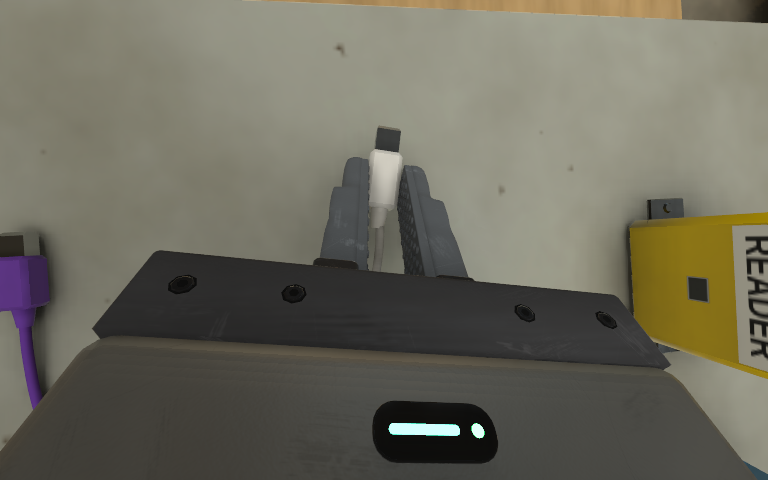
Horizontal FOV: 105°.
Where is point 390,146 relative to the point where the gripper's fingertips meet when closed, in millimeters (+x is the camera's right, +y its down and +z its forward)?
(4, -16, -3)

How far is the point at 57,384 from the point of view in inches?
1.62

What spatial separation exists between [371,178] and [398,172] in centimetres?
1.4

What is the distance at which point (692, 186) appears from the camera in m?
0.227

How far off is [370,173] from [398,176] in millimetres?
14

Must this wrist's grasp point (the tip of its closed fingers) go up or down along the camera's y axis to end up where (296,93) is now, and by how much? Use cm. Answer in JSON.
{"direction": "up", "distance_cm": 6.1}

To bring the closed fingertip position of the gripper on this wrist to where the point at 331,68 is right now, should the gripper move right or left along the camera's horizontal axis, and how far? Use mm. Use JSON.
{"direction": "left", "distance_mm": 33}

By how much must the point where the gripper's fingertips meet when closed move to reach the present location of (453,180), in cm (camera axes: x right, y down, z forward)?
(4.7, -1.0, 5.1)

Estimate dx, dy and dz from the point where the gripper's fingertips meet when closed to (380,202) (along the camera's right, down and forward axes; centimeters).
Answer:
(-0.1, 1.2, -0.6)

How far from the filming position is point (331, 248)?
0.294ft

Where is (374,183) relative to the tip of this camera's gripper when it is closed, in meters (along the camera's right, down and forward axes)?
(-0.004, 0.003, -0.006)

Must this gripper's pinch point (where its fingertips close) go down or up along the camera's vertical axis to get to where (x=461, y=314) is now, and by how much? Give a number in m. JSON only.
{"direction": "down", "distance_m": 0.046}

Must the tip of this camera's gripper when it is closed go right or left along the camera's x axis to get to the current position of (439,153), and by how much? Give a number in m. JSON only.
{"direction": "right", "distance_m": 0.038}

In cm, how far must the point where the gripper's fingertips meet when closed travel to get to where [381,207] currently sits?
1.5

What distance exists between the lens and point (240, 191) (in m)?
0.182

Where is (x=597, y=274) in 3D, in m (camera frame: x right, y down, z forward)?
(0.155, 0.025, 0.216)

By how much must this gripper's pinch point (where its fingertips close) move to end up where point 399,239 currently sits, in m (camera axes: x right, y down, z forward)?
(0.011, 0.030, 0.046)

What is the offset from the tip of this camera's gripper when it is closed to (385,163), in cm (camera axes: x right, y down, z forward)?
(0.1, -0.7, -0.6)

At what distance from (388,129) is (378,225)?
0.156 feet

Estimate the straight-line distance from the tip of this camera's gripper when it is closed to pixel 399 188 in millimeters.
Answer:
9
